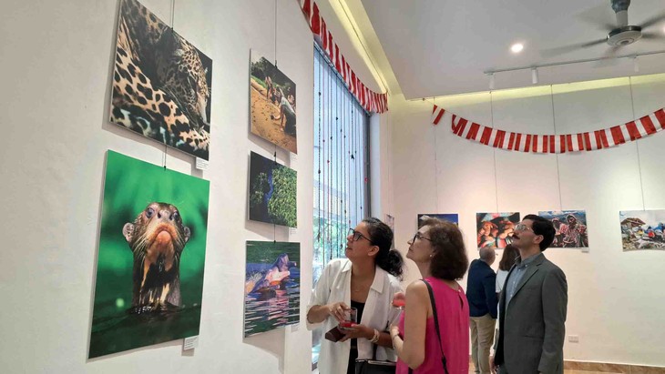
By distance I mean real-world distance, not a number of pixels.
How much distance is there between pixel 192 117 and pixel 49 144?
72 cm

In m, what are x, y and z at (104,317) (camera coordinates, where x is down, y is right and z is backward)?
(0.44, -0.78, -1.50)

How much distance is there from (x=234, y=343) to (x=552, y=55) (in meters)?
5.18

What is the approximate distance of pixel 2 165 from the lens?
48.3 inches

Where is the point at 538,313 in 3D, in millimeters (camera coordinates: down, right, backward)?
(746, 1215, -2596)

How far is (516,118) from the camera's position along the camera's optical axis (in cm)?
706

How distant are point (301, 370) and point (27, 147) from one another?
244 centimetres

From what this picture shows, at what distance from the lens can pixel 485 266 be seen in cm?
499

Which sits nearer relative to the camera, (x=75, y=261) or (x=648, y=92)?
(x=75, y=261)

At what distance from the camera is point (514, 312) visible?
2699 mm

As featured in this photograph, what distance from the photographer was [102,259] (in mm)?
1503

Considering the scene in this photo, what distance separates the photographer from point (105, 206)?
1.53 metres

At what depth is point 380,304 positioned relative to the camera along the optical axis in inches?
82.5

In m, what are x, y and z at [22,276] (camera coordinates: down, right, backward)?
(0.26, -0.89, -1.26)

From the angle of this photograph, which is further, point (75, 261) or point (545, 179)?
point (545, 179)

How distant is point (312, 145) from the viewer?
11.8ft

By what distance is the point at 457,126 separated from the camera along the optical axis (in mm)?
7270

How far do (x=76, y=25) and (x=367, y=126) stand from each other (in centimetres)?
554

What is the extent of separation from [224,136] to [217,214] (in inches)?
16.4

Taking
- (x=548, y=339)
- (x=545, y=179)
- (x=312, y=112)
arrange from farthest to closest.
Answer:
(x=545, y=179)
(x=312, y=112)
(x=548, y=339)

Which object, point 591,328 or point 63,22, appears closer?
point 63,22

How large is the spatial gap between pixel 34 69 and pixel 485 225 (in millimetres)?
6563

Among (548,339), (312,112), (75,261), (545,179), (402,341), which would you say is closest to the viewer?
(75,261)
